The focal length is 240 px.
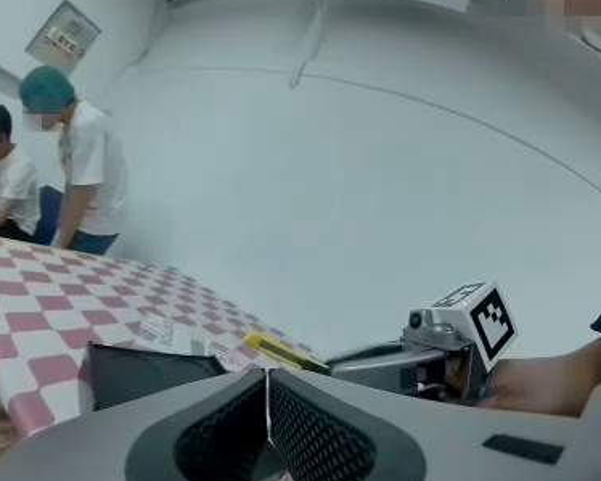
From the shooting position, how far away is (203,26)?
165.3cm

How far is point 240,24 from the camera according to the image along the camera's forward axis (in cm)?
155.3

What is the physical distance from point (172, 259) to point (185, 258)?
95mm

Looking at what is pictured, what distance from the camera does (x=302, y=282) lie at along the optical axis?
1136 millimetres

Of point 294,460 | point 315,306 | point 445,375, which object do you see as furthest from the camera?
point 315,306

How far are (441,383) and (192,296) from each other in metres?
0.972

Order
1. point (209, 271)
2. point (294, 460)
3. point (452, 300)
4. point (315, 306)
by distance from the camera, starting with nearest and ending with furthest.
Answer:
point (294, 460) → point (452, 300) → point (315, 306) → point (209, 271)

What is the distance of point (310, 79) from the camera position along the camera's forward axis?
4.334 ft

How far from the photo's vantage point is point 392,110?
119.6 cm

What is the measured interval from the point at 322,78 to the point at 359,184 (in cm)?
72.5

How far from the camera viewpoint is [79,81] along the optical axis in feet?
4.658

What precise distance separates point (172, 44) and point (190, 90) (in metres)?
0.823

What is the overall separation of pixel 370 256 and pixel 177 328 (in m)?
0.853

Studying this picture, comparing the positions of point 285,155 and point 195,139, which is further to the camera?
point 195,139

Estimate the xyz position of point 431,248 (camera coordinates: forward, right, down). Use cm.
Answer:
(105.8, 59.6, 3.4)

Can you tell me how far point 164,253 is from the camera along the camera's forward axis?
1.309m

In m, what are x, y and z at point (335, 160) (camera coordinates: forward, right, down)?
(1.206, 0.180, -0.407)

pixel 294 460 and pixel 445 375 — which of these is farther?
pixel 445 375

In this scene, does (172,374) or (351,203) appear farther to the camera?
(351,203)

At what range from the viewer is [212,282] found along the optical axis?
1.220 meters

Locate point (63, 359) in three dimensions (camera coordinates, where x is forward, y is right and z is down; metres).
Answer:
(0.267, -0.394, 0.204)

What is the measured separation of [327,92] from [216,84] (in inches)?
31.23

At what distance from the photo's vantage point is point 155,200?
139.3cm
